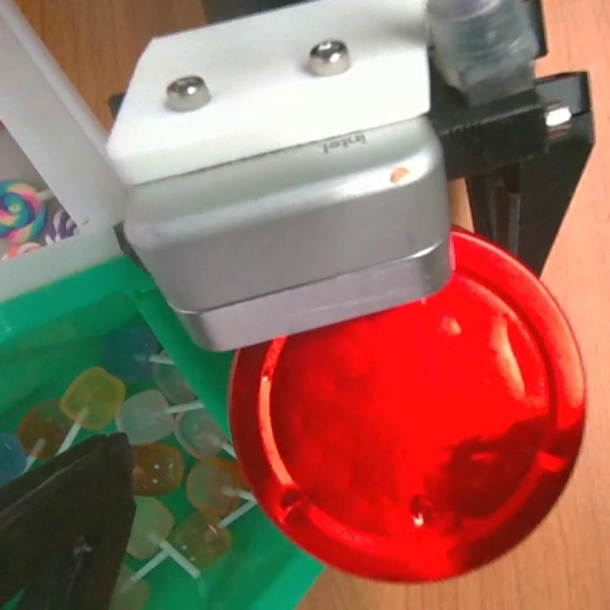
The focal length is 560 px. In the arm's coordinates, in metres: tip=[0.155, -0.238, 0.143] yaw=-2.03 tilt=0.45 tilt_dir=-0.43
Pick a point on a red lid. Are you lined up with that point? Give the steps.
Red lid: pixel (408, 417)
Going straight down, the gripper lands at: (385, 466)
Gap right in the picture ≈ 0.005 m
Gap up in the picture ≈ 0.009 m
Picture right, in the arm's axes = (cos(yaw), sin(yaw)) = (cos(-2.03), sin(-2.03)) = (-0.443, -0.896)
Picture up, in the arm's axes = (-sin(yaw), cos(yaw)) = (0.896, -0.443)
Move = gap right × picture right + gap up × picture up = 0.005 × (-0.443, -0.896) + 0.009 × (0.896, -0.443) = (0.006, -0.008) m
Target = tip + move = (0.155, -0.238) + (0.006, -0.008) = (0.161, -0.246) m
Length of the move = √(0.006² + (-0.008)²) = 0.010 m
Lined up (within 0.02 m)? 0.010 < 0.02, so yes
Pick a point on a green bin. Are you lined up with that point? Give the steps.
Green bin: pixel (15, 338)
Going straight down, the gripper lands at: (385, 466)
Gap right in the picture ≈ -0.107 m
Gap up in the picture ≈ 0.016 m
Picture right, in the arm's axes = (cos(yaw), sin(yaw)) = (cos(-2.03), sin(-2.03)) = (-0.443, -0.896)
Picture up, in the arm's axes = (-sin(yaw), cos(yaw)) = (0.896, -0.443)
Move = gap right × picture right + gap up × picture up = -0.107 × (-0.443, -0.896) + 0.016 × (0.896, -0.443) = (0.062, 0.089) m
Target = tip + move = (0.155, -0.238) + (0.062, 0.089) = (0.217, -0.149) m
Length of the move = √(0.062² + 0.089²) = 0.108 m
Lined up (within 0.02 m)? 0.108 ≥ 0.02, so no
